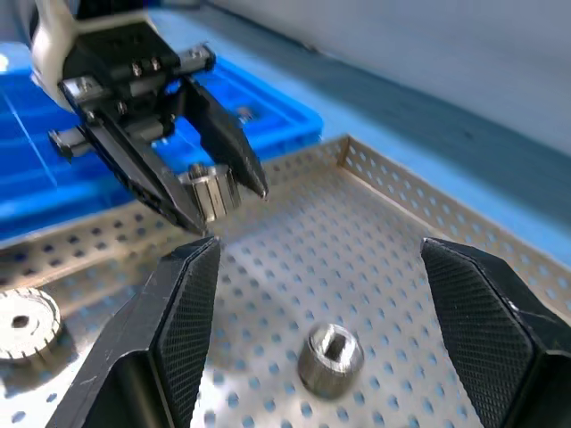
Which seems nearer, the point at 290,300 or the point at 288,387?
the point at 288,387

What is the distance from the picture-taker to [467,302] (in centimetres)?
7.9

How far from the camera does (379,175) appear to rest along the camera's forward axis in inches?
14.27

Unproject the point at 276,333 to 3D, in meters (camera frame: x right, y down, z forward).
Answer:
(-0.003, 0.077, 0.230)

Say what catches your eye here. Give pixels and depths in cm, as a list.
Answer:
- steel tray [401,268]: 28.9 cm
- blue tray [53,178]: 27.8 cm

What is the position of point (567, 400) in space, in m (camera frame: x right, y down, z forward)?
(0.047, 0.030, 0.057)

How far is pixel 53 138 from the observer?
0.16 m

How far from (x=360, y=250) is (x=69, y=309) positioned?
218 millimetres

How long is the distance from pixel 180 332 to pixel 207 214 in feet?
0.33

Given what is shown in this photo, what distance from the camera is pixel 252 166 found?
0.18 metres

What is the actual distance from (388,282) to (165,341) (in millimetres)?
240

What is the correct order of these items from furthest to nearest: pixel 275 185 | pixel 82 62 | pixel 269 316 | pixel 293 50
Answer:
1. pixel 293 50
2. pixel 275 185
3. pixel 269 316
4. pixel 82 62

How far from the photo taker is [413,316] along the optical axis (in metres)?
0.25

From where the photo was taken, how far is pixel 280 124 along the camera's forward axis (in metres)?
0.38

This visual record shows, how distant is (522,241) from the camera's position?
11.13 inches

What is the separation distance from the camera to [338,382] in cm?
19.4

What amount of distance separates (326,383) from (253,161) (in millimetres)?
130

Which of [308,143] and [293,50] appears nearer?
[308,143]
